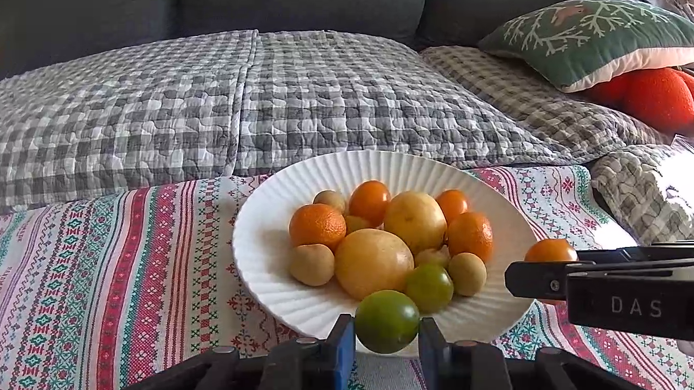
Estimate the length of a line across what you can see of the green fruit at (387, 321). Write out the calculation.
True size ≈ 2.6 cm
Opposite edges: (387, 289), (387, 353)
Apparent size = 353 - 289 = 64 px
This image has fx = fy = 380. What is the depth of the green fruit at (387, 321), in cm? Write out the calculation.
Distance from the camera = focal length · true size / apparent size = 380 · 2.6 / 64 = 15.4 cm
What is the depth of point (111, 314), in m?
0.202
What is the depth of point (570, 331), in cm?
24.9
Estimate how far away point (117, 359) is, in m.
0.179
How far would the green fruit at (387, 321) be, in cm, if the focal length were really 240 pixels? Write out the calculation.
Distance from the camera = focal length · true size / apparent size = 240 · 2.6 / 64 = 9.8 cm
